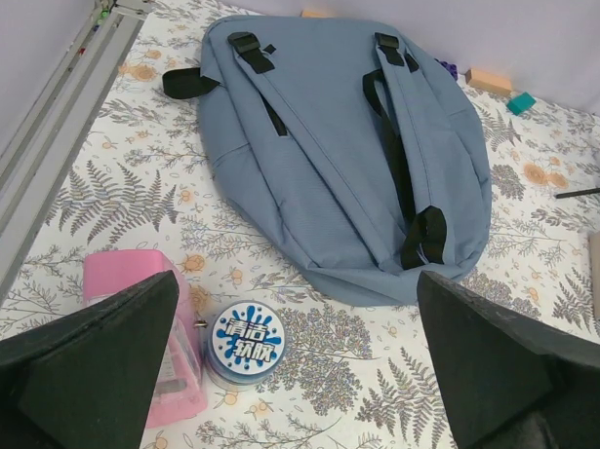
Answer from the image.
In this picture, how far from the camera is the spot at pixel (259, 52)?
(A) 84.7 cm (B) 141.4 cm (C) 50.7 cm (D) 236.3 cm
C

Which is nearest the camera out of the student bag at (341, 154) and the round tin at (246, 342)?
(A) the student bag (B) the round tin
B

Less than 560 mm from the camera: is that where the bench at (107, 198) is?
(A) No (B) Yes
B

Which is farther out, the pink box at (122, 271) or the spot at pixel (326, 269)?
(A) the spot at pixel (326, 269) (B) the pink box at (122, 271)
A

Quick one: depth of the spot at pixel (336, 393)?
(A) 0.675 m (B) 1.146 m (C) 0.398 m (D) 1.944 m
C

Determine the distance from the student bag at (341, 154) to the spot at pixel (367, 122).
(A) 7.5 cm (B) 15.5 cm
A

